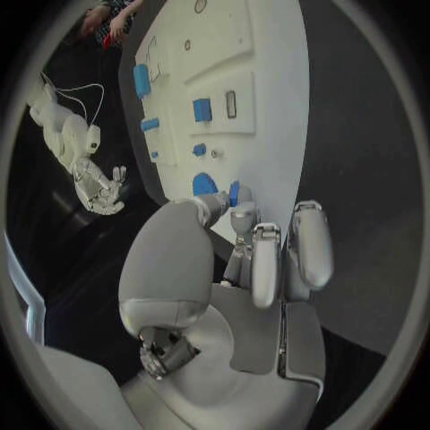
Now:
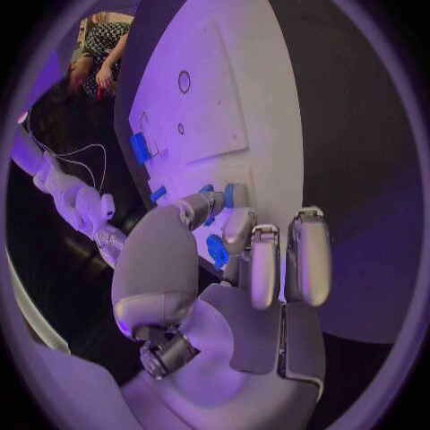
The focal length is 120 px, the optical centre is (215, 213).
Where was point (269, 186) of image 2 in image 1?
[272, 94]
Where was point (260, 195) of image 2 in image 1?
[261, 106]
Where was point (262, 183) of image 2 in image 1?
[265, 90]
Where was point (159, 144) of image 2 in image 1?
[161, 66]
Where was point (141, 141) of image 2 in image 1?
[143, 71]
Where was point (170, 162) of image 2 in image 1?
[169, 87]
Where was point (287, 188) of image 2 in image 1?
[292, 96]
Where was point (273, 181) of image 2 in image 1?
[277, 88]
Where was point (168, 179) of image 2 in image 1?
[163, 109]
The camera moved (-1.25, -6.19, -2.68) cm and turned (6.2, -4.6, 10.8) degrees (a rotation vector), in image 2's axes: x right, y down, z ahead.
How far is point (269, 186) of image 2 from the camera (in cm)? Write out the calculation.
Same point in image 1: (272, 94)
Lens distortion: too large to triangulate
Depth by eye ~ 11.1 cm
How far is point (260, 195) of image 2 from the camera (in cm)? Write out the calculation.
Same point in image 1: (261, 106)
Lens distortion: too large to triangulate
Depth by eye ~ 12.3 cm
